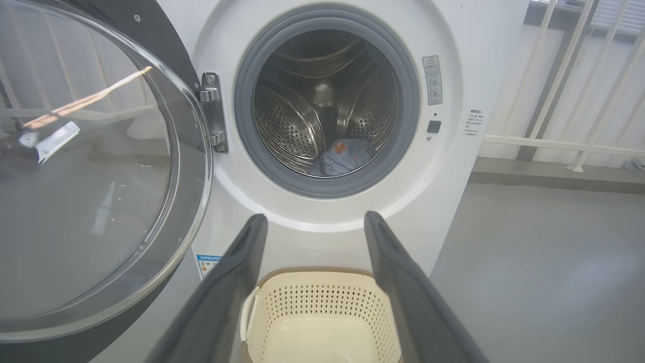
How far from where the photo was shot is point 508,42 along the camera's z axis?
367mm

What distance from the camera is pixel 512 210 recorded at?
1.063 metres

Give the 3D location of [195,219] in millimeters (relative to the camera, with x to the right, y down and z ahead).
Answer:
(-156, 54, 299)

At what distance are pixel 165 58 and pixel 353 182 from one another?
366 mm

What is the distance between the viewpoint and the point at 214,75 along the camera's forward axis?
39.1cm

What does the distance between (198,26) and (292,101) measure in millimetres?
388

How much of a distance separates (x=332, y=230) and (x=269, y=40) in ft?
1.245

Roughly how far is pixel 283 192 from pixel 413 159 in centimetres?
26.7

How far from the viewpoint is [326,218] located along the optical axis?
536mm

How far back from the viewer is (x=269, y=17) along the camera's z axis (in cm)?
35.6

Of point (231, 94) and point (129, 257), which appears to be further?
point (231, 94)

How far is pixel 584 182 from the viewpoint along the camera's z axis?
122.3 centimetres

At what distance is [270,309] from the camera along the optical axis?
0.529 meters

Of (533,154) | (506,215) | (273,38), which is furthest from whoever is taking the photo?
(533,154)

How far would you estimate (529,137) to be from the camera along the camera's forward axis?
1.303 meters

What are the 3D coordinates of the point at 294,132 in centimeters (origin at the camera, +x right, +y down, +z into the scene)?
(-8.6, -13.2, 74.6)

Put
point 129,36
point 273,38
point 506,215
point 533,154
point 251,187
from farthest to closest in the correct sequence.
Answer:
point 533,154
point 506,215
point 251,187
point 273,38
point 129,36

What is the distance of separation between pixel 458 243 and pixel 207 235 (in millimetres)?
791

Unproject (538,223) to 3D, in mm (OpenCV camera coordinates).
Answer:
(886, 196, 982)

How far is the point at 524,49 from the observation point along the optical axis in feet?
3.682

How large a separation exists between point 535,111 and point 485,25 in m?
1.265

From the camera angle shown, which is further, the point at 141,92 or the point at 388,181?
the point at 388,181

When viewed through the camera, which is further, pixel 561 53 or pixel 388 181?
pixel 561 53
